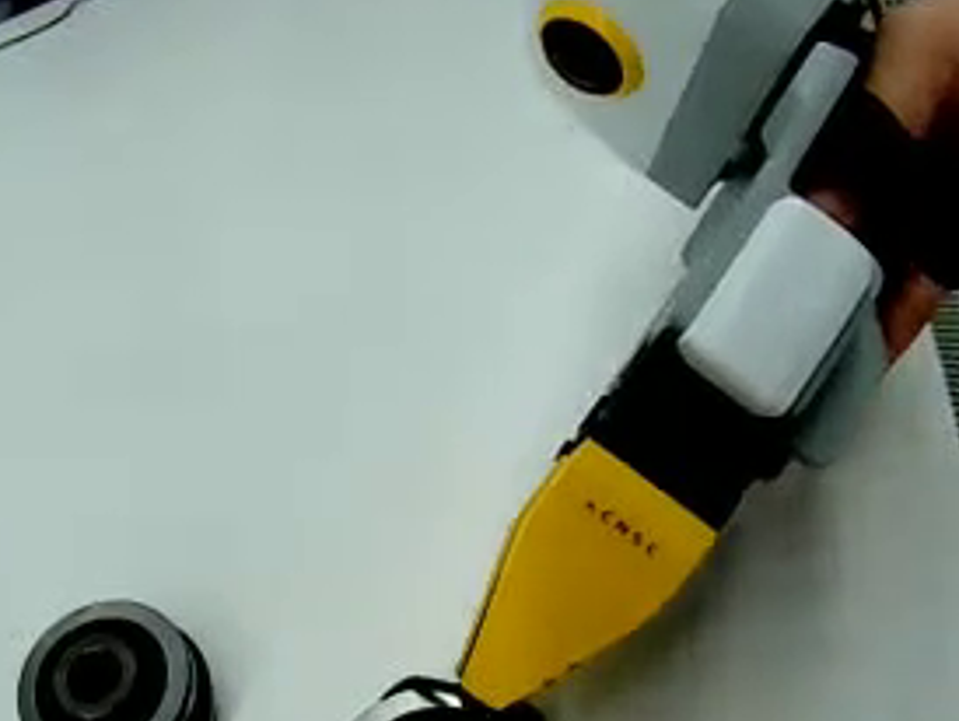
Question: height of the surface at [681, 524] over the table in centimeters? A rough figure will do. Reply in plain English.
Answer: Its height is 5 centimetres.

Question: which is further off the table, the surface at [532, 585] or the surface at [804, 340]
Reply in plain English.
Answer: It's the surface at [804, 340].

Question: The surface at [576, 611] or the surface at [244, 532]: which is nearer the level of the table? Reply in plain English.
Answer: The surface at [244, 532] is lower.

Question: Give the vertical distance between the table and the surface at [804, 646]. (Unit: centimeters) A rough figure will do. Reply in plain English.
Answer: It's 0 centimetres up.

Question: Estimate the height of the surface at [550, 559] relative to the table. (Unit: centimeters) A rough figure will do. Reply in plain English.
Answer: Its height is 4 centimetres.

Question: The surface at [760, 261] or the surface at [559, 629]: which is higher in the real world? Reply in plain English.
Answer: The surface at [760, 261] is higher.

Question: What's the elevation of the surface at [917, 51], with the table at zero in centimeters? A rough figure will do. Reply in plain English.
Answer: It's 12 centimetres up.

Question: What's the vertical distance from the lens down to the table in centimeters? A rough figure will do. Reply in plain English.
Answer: The camera is at 15 centimetres.

